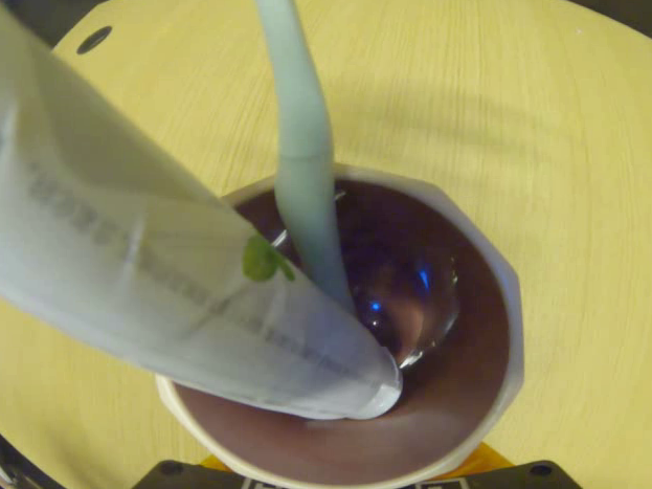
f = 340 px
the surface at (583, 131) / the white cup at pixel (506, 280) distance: 20.2 centimetres
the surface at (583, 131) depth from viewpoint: 17.0 centimetres
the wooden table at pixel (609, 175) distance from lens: 16.3 centimetres
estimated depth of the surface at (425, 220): 7.7 centimetres
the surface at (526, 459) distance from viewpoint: 13.9 centimetres
